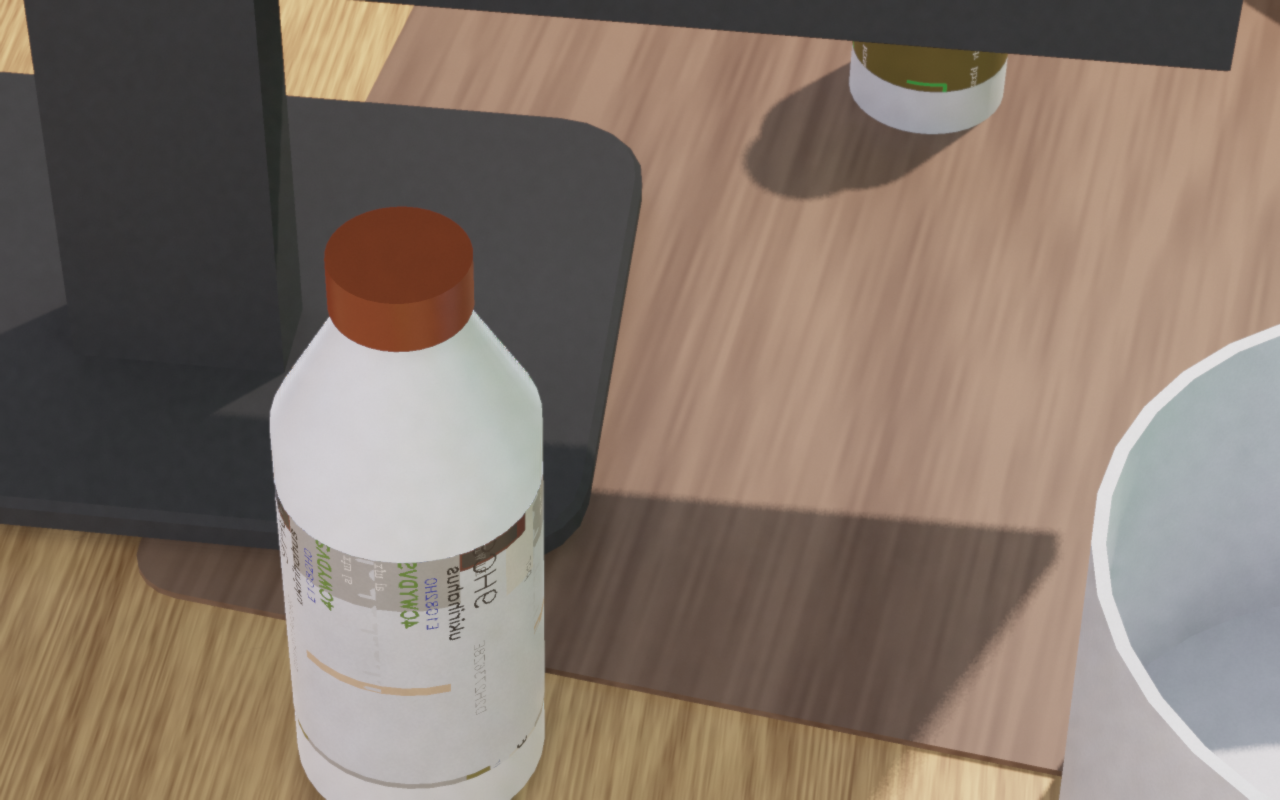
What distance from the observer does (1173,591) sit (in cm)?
74.3

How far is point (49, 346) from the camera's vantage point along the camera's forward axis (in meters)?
0.821

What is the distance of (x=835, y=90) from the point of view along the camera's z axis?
3.021 feet

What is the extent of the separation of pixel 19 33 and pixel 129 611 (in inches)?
9.38

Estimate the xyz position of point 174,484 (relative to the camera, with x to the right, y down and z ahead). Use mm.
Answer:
(-115, 21, 785)

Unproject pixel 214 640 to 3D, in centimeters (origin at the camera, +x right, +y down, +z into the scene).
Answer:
(-10.2, 5.8, 76.4)

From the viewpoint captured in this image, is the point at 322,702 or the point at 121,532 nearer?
the point at 322,702

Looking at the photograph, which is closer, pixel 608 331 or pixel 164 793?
pixel 164 793

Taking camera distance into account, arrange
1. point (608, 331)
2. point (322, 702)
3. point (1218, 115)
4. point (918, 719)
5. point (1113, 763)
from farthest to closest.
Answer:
point (1218, 115) → point (608, 331) → point (918, 719) → point (322, 702) → point (1113, 763)

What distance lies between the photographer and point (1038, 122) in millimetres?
912

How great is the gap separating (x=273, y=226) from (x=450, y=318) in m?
0.157

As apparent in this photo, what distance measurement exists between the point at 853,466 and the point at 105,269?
195 millimetres

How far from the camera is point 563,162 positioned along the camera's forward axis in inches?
34.61

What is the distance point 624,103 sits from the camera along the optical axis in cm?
91.5

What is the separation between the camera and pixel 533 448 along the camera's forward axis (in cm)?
66.4

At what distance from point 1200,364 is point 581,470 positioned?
168mm

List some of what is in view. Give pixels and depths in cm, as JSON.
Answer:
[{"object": "bottle", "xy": [411, 527], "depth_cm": 65.3}]

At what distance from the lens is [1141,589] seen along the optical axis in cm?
72.9
